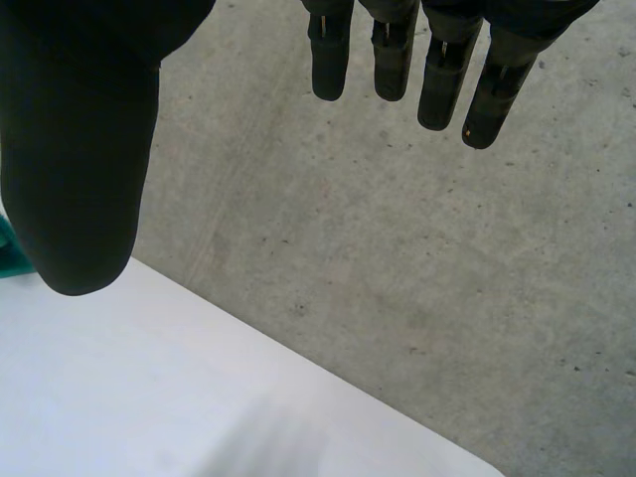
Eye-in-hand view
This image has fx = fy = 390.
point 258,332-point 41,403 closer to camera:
Point 41,403.
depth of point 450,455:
24.1 in.
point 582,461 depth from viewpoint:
24.4 in.
